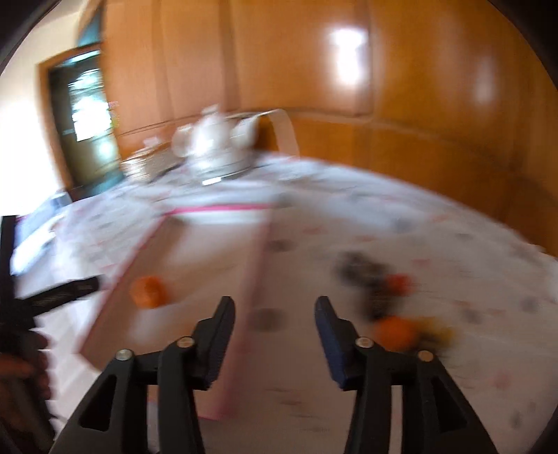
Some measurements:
* **depth to point (359, 380):** 6 centimeters
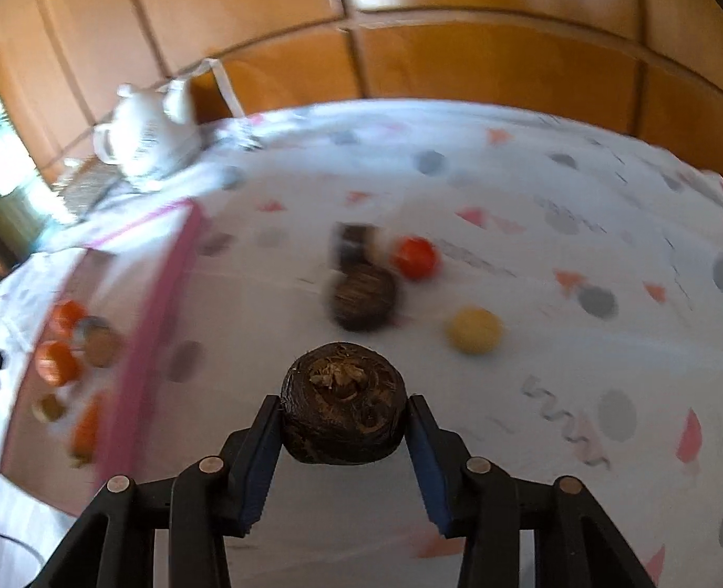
* **depth to point (468, 342):** 16 centimeters
